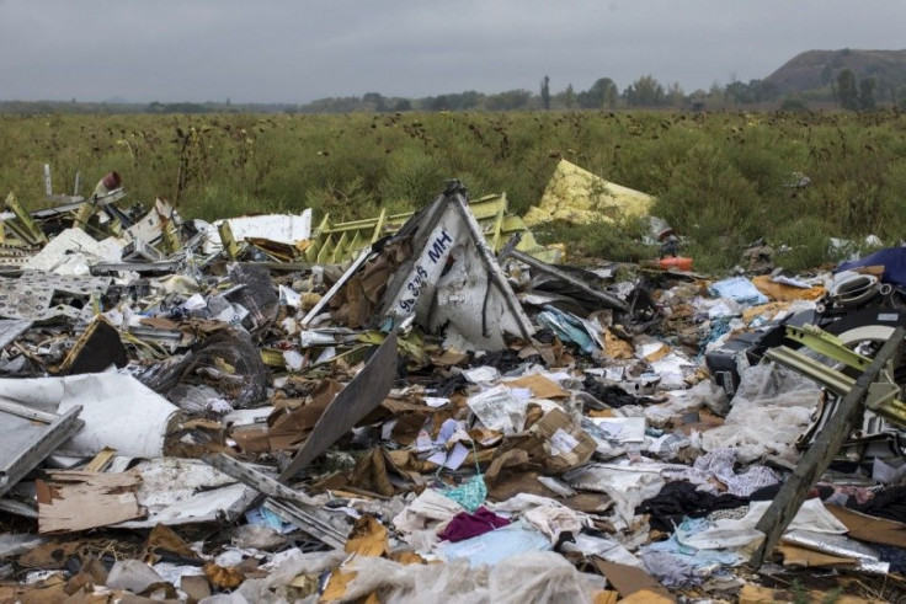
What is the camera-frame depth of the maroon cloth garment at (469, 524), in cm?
378.7
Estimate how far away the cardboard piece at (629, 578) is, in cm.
333.4
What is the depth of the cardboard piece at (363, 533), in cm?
363.1
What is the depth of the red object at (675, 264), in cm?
914.1
